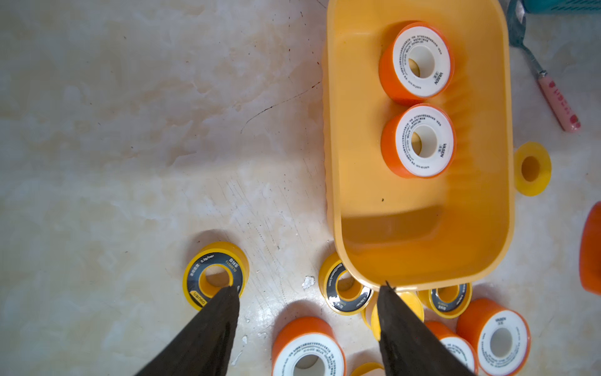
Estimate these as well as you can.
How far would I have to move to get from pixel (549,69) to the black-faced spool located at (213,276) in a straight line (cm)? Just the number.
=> 45.8
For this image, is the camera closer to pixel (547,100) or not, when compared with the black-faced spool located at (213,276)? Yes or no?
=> no
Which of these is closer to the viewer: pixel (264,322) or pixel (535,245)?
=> pixel (264,322)
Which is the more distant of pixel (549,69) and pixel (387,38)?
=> pixel (549,69)
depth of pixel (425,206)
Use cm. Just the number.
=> 23.5
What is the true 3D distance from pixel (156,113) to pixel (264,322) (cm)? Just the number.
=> 21.2
